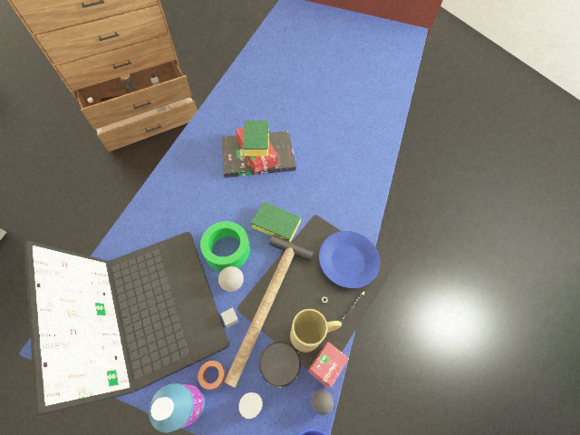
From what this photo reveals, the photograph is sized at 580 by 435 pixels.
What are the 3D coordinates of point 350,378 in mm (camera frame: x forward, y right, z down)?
(1463, 285, 762)

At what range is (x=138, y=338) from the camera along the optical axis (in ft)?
2.156

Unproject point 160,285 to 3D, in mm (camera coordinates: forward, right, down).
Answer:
(716, -299, 156)

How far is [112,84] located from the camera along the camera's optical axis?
2.061 metres

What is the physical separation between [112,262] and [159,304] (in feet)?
0.533

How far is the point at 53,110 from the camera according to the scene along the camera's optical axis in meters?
2.246

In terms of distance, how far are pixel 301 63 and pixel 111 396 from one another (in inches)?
44.77

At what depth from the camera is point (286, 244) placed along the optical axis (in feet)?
2.497

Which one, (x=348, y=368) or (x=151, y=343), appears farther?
(x=348, y=368)

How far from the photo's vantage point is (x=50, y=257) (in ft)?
1.966

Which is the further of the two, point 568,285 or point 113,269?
point 568,285

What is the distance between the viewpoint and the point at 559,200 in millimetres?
2012

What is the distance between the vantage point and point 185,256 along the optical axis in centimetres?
75.3

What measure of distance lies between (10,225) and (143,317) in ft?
5.626

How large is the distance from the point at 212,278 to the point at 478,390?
4.781 feet

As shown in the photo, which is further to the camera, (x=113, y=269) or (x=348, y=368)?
(x=348, y=368)

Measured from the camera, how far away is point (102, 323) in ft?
2.065
